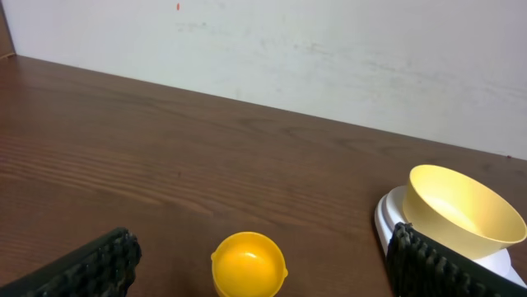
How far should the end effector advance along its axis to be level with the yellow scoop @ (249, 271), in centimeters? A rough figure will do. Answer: 10 centimeters
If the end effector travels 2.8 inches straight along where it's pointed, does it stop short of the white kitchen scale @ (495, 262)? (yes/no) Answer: Yes
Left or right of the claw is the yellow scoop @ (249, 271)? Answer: Left
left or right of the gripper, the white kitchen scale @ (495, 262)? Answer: Right
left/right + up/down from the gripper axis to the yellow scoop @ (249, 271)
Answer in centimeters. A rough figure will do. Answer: Left by 1 centimeter and down by 14 centimeters
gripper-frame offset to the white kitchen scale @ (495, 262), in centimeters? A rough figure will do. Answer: Right by 25 centimeters, down by 17 centimeters and forward by 13 centimeters
